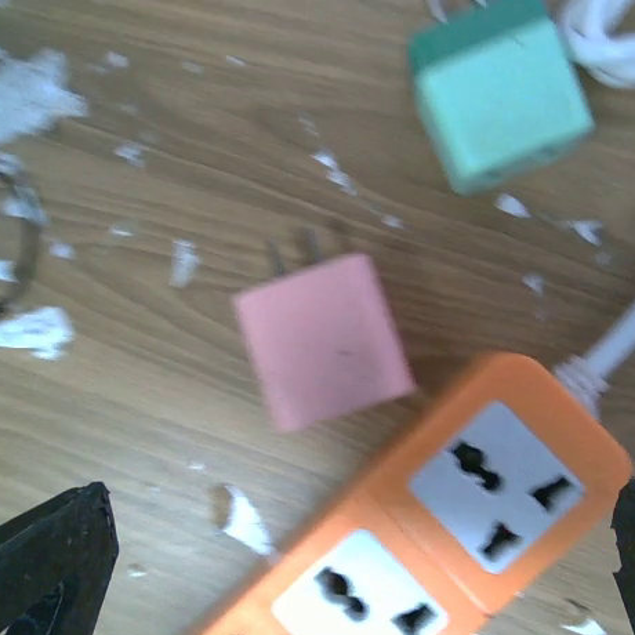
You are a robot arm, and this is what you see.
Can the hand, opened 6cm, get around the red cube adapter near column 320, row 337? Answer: yes
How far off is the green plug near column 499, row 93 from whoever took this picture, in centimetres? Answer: The distance between the lens and the green plug near column 499, row 93 is 14.9cm.
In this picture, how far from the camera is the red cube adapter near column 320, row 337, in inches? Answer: The camera is separated from the red cube adapter near column 320, row 337 by 5.9in.
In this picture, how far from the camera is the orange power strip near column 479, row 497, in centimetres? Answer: The camera is separated from the orange power strip near column 479, row 497 by 14.1cm.
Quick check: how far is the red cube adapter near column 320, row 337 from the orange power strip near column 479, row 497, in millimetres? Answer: Between the red cube adapter near column 320, row 337 and the orange power strip near column 479, row 497, the distance is 60mm.
